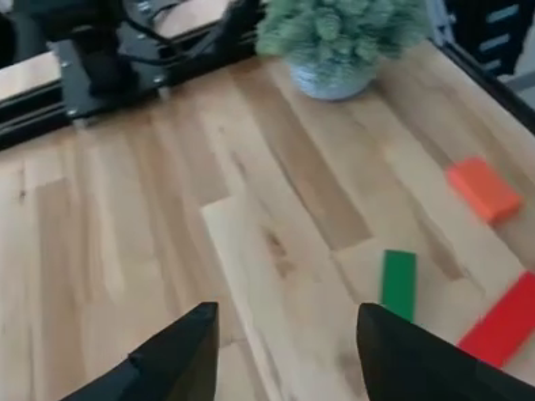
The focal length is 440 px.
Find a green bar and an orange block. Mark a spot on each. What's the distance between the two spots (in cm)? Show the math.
Green bar: pixel (398, 284), depth: about 33.0 cm
Orange block: pixel (484, 188), depth: about 36.3 cm
Difference in the image plane: about 11.3 cm
Depth difference = 36.3 - 33.0 = 3.3 cm
Total distance = sqrt(difference in the image plane^2 + depth difference^2) = sqrt(11.3^2 + 3.3^2) = 11.8 cm
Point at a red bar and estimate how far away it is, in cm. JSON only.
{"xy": [511, 316], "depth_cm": 30.3}
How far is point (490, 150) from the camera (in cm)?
39.9
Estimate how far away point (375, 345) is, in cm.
9.5
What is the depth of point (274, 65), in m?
0.525
